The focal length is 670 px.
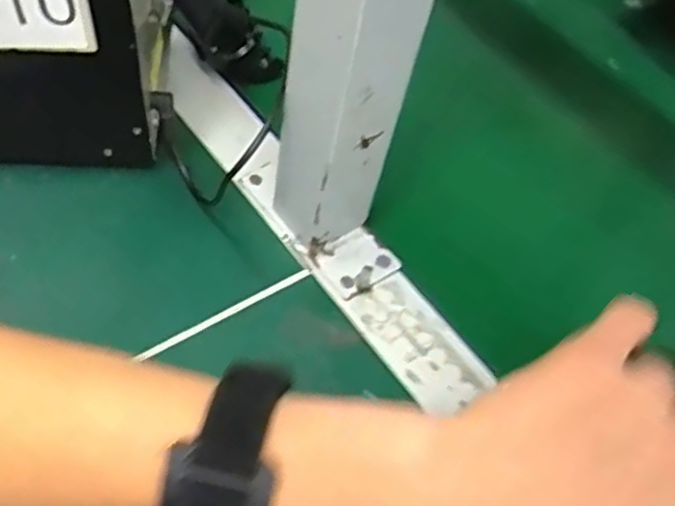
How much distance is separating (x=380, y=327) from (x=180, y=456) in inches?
6.64

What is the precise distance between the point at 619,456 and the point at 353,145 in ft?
0.564

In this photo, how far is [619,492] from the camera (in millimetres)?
206

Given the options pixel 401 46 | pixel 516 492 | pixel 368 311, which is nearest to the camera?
pixel 516 492

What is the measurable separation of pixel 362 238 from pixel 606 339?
0.162m

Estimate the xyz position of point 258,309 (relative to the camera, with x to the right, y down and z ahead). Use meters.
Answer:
(-0.041, 0.029, 0.345)

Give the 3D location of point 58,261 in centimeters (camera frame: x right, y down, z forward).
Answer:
(-14.9, 0.4, 34.2)

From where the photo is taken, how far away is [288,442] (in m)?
0.208

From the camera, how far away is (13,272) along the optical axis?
33.3 cm

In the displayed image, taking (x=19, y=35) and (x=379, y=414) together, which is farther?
(x=19, y=35)

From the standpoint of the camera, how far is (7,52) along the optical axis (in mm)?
317

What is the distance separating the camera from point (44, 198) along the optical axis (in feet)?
1.197

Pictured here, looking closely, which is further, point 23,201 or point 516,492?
point 23,201

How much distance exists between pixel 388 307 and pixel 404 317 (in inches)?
0.40

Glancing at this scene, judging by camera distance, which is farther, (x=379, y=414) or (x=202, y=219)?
(x=202, y=219)

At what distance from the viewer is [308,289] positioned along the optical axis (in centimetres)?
35.6

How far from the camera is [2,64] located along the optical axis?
1.058 feet

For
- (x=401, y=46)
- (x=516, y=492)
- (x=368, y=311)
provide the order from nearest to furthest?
(x=516, y=492) < (x=401, y=46) < (x=368, y=311)

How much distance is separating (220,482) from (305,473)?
0.089ft

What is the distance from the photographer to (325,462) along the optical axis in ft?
0.679

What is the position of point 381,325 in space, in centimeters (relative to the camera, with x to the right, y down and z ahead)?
(2.2, 3.8, 35.1)

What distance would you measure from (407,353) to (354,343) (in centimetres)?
2.7

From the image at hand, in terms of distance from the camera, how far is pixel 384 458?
8.18 inches
